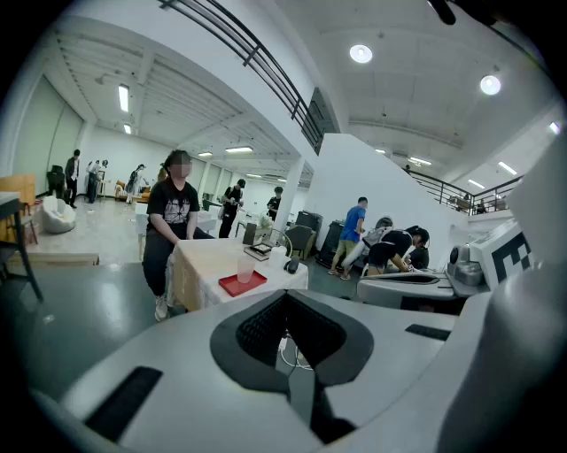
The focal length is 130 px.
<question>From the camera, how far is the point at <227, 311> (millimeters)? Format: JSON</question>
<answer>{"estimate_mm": 64}</answer>
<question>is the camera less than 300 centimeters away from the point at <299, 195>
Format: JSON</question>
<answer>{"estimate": false}</answer>
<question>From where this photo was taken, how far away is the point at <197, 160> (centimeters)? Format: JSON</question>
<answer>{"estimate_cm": 463.3}</answer>
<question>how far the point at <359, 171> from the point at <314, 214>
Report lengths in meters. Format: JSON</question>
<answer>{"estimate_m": 1.756}</answer>
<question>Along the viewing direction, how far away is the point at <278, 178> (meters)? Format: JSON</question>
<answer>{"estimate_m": 5.334}</answer>
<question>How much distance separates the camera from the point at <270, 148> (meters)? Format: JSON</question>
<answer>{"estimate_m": 3.637}</answer>
